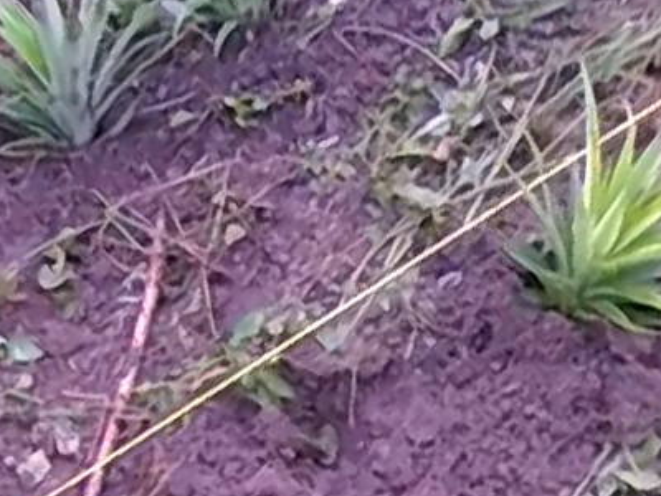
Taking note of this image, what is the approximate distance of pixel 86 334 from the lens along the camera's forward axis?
1688 millimetres

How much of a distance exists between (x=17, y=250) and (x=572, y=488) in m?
0.956

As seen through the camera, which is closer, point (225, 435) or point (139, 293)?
point (225, 435)

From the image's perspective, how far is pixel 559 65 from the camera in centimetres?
169.6

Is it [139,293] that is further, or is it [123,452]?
[139,293]

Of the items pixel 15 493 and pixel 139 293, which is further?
pixel 139 293

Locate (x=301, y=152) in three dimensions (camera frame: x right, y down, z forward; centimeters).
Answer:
(-4.7, -15.4, 179.8)

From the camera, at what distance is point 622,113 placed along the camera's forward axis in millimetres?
1587

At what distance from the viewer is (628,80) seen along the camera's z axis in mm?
1691

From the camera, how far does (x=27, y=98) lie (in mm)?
1865

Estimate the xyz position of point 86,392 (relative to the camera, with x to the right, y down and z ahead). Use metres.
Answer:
(-0.358, 0.213, 1.618)

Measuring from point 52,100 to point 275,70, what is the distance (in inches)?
14.89

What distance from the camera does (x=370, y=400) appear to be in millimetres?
1548

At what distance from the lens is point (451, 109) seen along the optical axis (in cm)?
177.5

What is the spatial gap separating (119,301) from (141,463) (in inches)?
12.34

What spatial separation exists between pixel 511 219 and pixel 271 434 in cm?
45.0

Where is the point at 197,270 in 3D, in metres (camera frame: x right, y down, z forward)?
(-0.207, 0.035, 1.716)

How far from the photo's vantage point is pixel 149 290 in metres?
1.720

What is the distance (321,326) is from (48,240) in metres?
0.496

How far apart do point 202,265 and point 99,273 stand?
165 mm

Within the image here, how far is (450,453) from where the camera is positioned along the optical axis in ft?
4.565
